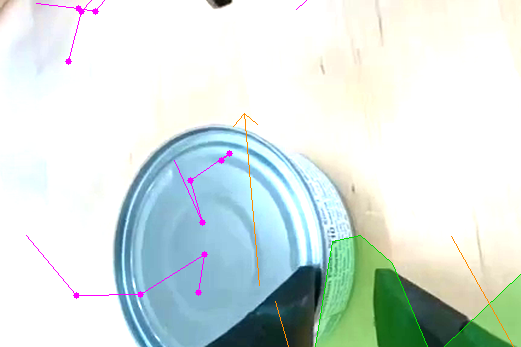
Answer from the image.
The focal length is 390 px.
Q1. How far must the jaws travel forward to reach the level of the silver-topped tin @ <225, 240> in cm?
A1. 1.4

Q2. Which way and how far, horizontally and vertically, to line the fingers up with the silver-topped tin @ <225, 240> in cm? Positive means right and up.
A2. (-3.5, 0.8)

